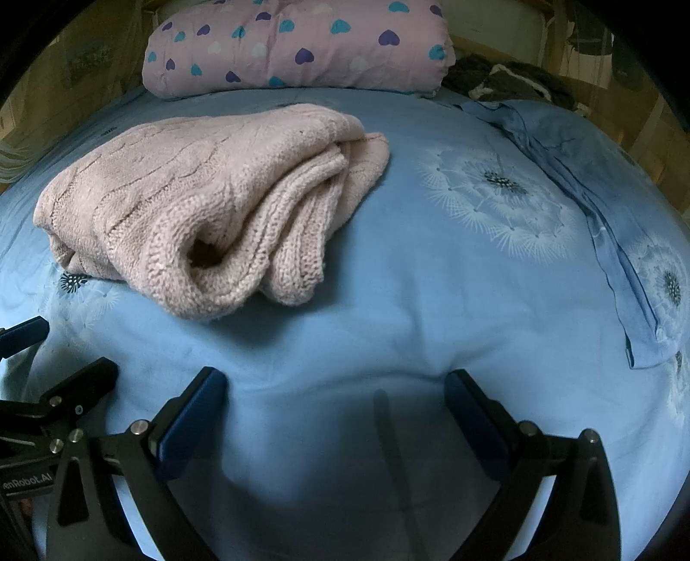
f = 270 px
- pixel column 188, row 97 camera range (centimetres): 50.6
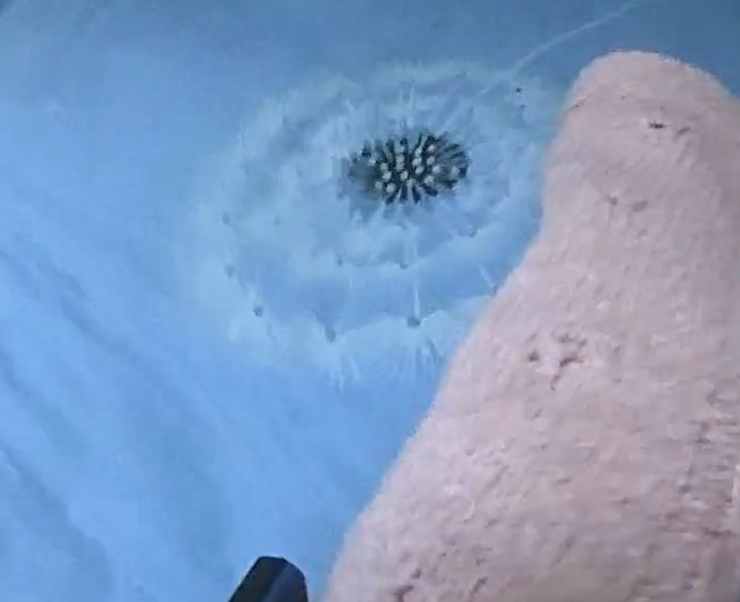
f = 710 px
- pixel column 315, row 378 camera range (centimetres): 17.9
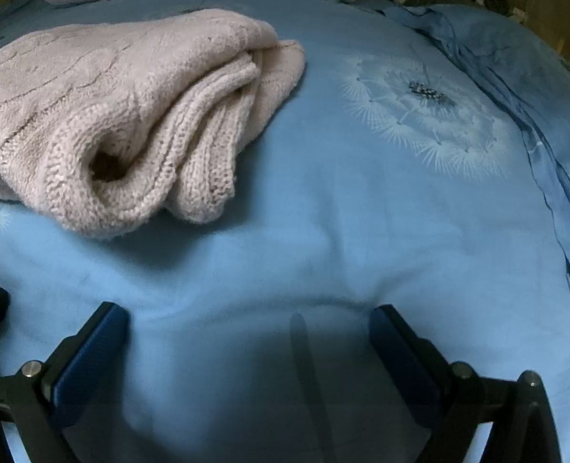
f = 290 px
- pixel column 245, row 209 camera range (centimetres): 12.7
